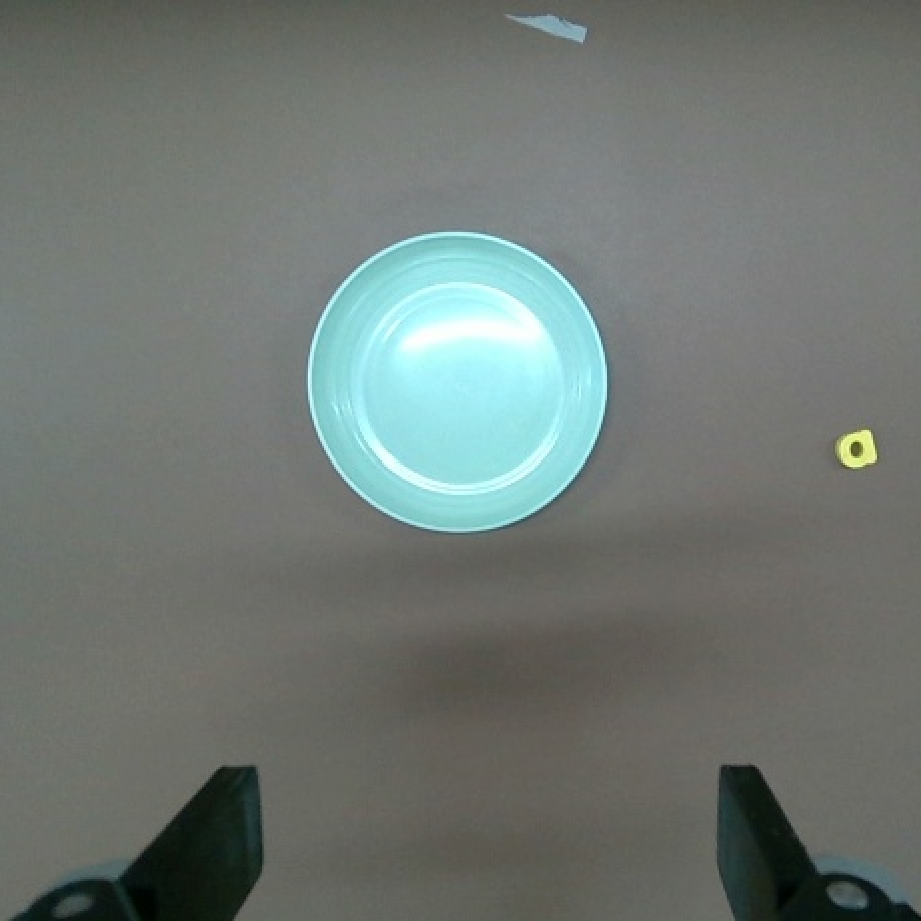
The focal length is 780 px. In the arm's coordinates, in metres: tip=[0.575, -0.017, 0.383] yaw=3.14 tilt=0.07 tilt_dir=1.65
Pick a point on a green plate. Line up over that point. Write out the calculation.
Green plate: at (457, 365)
Spot straight below the gripper: (522, 495)
Gap right in the picture ≈ -0.043 m
Gap up in the picture ≈ 0.089 m
Picture right, in the arm's axes = (cos(yaw), sin(yaw)) = (cos(3.14), sin(3.14)) = (-1.000, 0.002)
Picture up, in the arm's axes = (-sin(yaw), cos(yaw)) = (-0.002, -1.000)
Move = gap right × picture right + gap up × picture up = -0.043 × (-1.000, 0.002) + 0.089 × (-0.002, -1.000) = (0.043, -0.089) m
Goal = tip + move = (0.575, -0.017) + (0.043, -0.089) = (0.618, -0.106) m
Length of the move = √(0.043² + (-0.089)²) = 0.099 m
Already lined up (within 0.02 m)? 0.099 ≥ 0.02, so no
